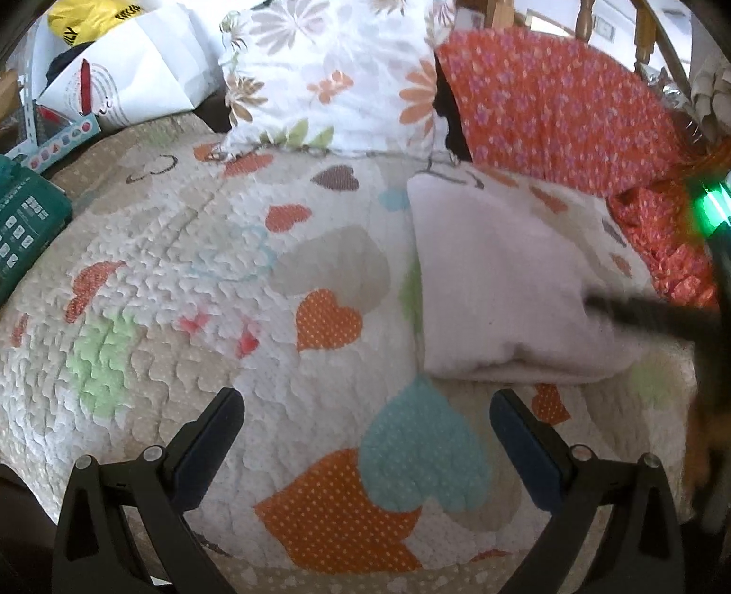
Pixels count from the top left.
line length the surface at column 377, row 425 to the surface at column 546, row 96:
69.8 cm
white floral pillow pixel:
column 333, row 73
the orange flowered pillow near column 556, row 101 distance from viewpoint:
43.2 cm
